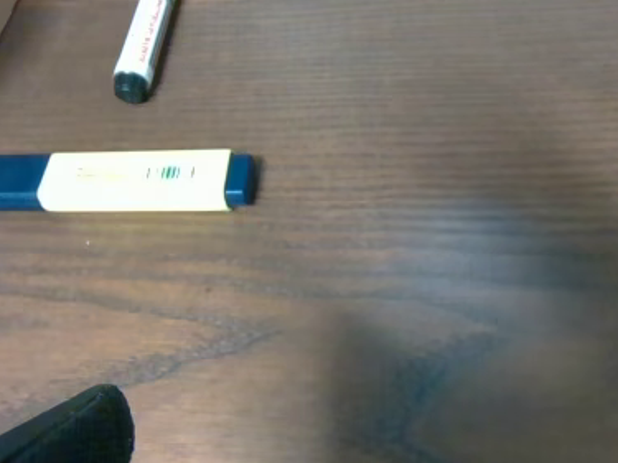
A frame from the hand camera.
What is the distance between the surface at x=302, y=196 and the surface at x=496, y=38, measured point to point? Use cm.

roughly 12.3 centimetres

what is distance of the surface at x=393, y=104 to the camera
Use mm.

Somewhere near 237 millimetres.

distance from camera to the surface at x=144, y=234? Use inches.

The depth is 9.0 inches.

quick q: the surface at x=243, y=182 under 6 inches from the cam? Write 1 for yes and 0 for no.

0

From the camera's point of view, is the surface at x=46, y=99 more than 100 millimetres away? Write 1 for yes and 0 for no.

1

